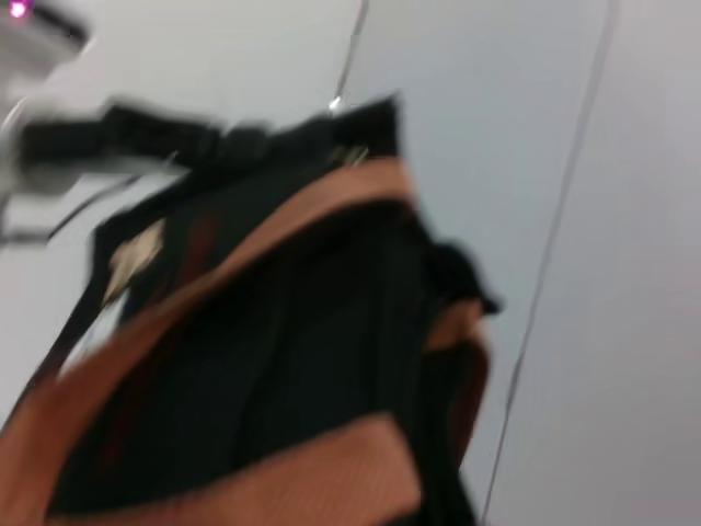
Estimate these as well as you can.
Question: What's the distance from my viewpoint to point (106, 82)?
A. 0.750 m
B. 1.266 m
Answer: A. 0.750 m

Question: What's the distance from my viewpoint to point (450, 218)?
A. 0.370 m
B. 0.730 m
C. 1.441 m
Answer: B. 0.730 m

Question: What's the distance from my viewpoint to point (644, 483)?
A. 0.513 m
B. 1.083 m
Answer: A. 0.513 m

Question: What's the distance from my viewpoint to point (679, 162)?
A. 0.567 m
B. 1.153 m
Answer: A. 0.567 m

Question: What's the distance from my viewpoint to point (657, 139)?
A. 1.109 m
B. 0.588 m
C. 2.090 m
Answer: B. 0.588 m

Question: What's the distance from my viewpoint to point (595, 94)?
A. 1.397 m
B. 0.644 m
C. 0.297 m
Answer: B. 0.644 m

